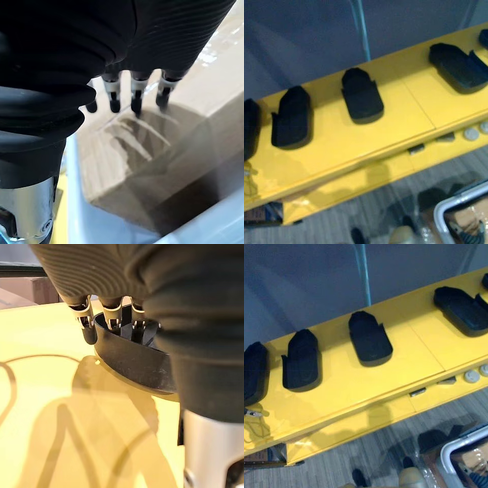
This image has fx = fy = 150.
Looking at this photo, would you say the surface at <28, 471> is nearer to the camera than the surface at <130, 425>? Yes.
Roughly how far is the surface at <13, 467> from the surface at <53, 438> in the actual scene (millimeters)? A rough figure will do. Looks like 23 millimeters.
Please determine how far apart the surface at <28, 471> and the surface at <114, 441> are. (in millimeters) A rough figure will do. The distance is about 50 millimeters.
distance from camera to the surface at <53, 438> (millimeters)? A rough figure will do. About 96 millimeters.
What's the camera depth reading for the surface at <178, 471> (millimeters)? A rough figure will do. Depth: 94 millimeters.
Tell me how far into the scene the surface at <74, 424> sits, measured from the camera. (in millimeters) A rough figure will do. Approximately 106 millimeters.
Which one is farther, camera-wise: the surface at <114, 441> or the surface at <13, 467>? That's the surface at <114, 441>.
